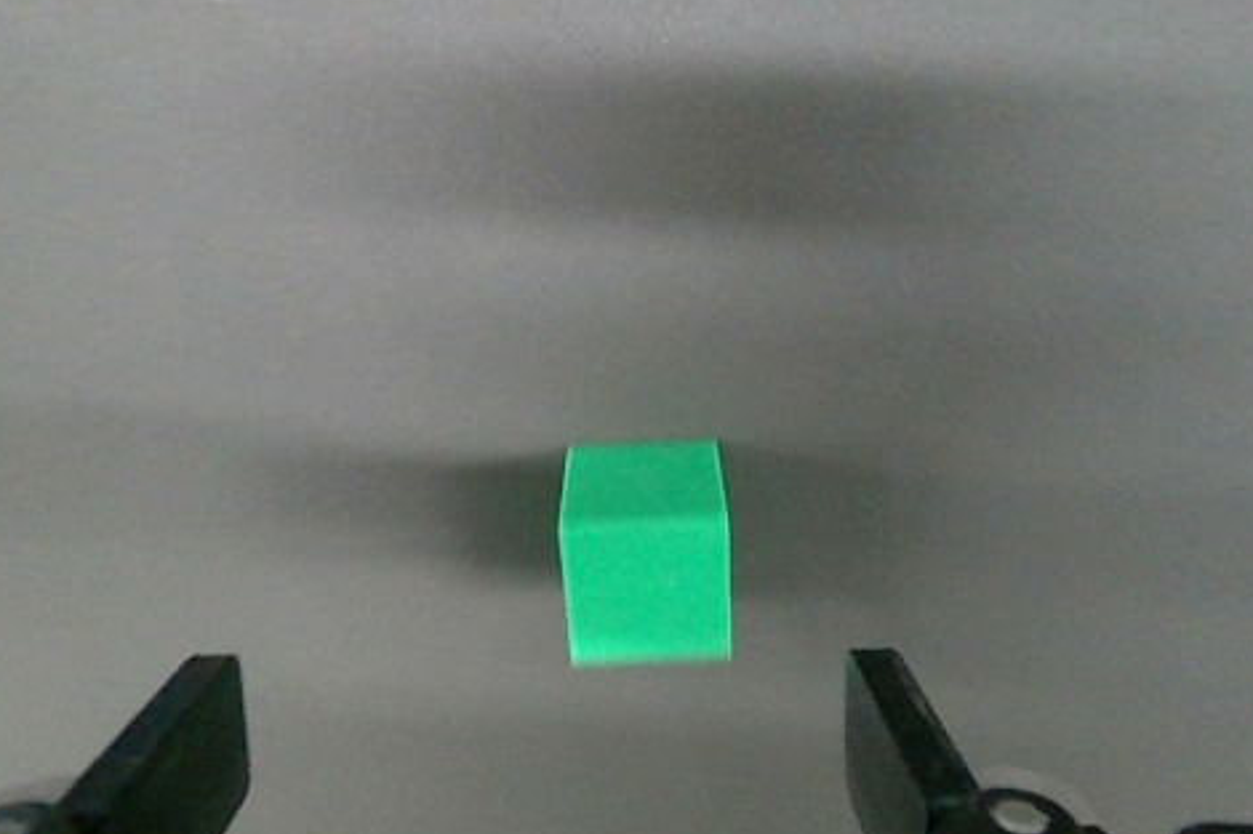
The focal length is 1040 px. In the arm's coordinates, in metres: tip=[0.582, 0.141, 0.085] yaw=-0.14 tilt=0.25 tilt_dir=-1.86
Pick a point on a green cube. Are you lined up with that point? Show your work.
Green cube: pixel (643, 518)
Where the gripper would land: (571, 549)
Gap right in the picture ≈ 0.014 m
Gap up in the picture ≈ 0.005 m
Picture right, in the arm's axes = (cos(yaw), sin(yaw)) = (cos(-0.14), sin(-0.14)) = (0.990, -0.140)
Picture up, in the arm's axes = (-sin(yaw), cos(yaw)) = (0.140, 0.990)
Move = gap right × picture right + gap up × picture up = 0.014 × (0.990, -0.140) + 0.005 × (0.140, 0.990) = (0.015, 0.003) m
New position = tip + move = (0.582, 0.141) + (0.015, 0.003) = (0.597, 0.144) m
Distance to move = √(0.015² + 0.003²) = 0.015 m
Lined up (within 0.02 m)? 0.015 < 0.02, so yes
